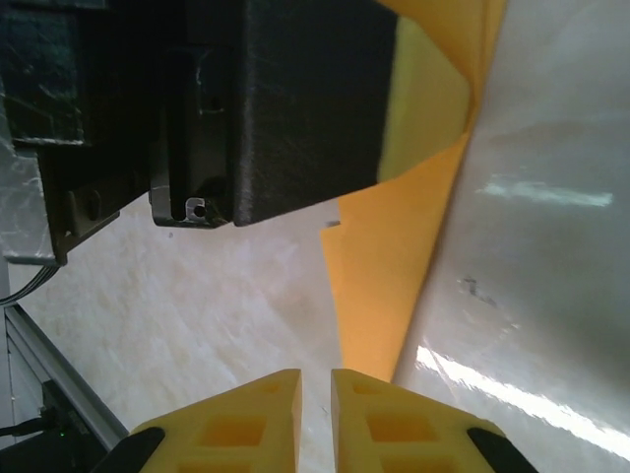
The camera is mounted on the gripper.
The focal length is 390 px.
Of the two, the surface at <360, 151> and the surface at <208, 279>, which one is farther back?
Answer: the surface at <208, 279>
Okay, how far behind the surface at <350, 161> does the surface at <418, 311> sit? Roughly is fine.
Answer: 5 centimetres
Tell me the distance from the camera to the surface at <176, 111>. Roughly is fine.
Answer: 8 centimetres
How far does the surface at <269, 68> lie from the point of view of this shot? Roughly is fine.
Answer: 7 centimetres
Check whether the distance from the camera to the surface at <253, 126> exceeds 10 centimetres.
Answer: no
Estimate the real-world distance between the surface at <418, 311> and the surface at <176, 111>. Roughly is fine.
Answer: 10 centimetres
